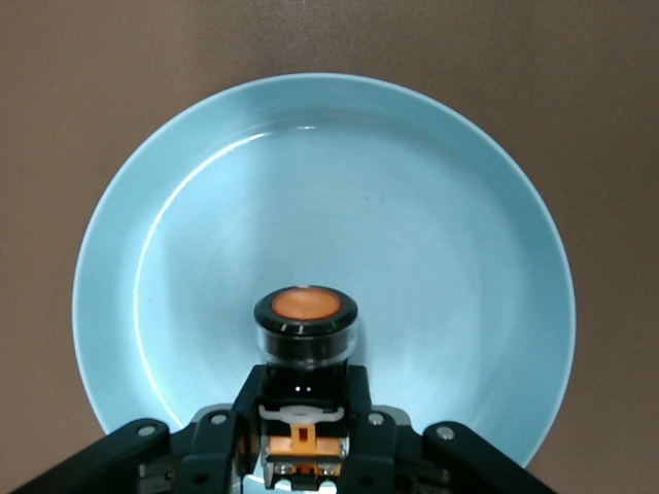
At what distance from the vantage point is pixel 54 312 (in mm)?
174

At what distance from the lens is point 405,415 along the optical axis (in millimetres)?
134

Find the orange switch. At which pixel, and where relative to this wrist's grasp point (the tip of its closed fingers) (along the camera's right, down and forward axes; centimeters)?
(306, 325), offset (0.2, -3.9, -3.9)

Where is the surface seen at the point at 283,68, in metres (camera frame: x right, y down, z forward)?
(-0.019, -0.072, 0.156)

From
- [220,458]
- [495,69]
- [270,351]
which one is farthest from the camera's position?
[495,69]

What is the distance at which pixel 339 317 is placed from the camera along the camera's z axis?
13.0cm

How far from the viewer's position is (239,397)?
13.4 cm

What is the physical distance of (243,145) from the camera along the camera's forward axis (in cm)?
15.0

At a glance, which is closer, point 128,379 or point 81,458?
point 81,458

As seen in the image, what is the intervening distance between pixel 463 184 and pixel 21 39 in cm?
18.4

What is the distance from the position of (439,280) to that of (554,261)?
0.135 feet

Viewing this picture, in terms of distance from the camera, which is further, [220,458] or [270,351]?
[270,351]

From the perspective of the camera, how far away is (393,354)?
0.162 m

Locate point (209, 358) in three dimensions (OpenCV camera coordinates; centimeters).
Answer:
(-5.1, 4.5, 16.5)

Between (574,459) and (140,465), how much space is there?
6.74 inches

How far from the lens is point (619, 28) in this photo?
14.8cm

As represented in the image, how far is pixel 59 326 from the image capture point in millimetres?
174

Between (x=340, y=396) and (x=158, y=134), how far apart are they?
0.110 m
